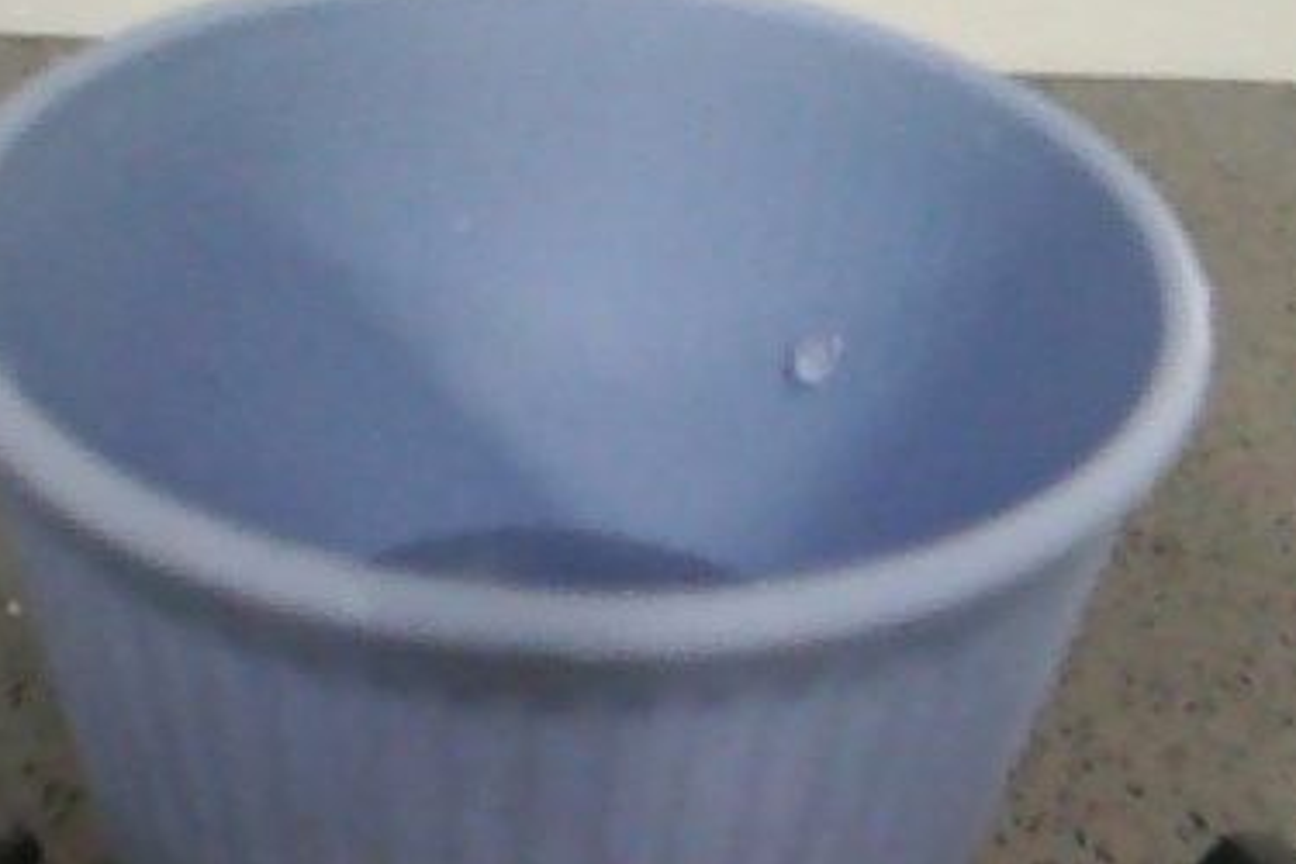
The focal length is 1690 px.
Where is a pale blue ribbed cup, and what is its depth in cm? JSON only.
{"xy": [578, 423], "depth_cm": 16.2}
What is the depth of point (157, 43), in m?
0.130
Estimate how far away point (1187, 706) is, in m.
0.238
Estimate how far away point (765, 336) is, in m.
0.149
